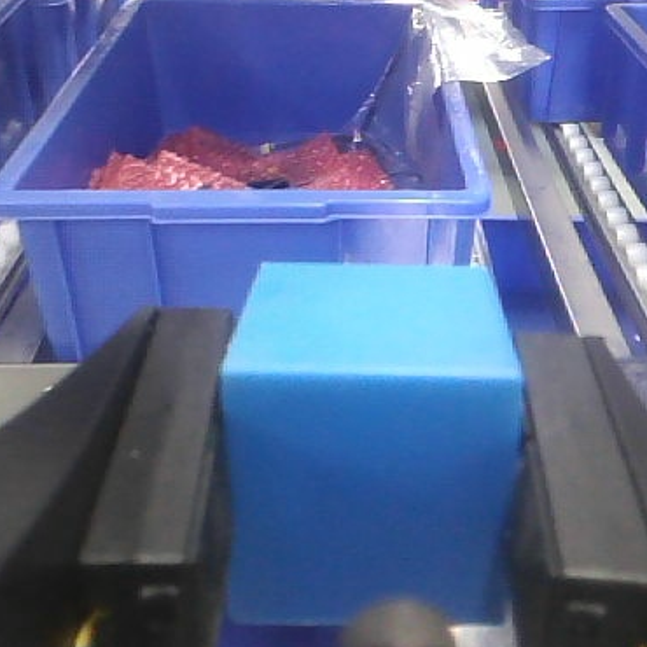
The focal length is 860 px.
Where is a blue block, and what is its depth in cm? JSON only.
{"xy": [371, 427], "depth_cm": 9.9}
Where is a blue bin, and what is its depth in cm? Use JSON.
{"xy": [250, 193], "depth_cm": 59.5}
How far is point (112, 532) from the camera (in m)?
0.080
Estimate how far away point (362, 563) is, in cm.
10.9
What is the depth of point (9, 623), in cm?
6.7
